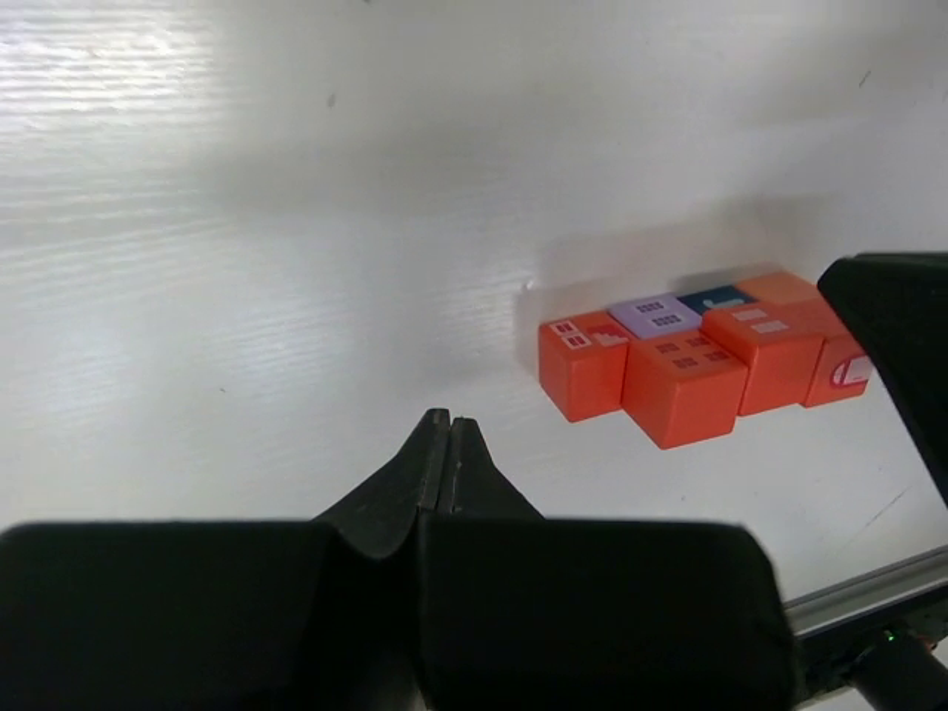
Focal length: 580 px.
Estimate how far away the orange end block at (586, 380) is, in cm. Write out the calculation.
Actual size: about 4.1 cm
Opposite edges: (586, 314), (586, 418)
Size in the image = 418 - 314 = 104 px
Distance = focal length * actual size / size in the image = 580 * 4.1 / 104 = 22.9 cm
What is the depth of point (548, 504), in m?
0.284
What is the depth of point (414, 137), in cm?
18.3
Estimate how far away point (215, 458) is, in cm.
21.6
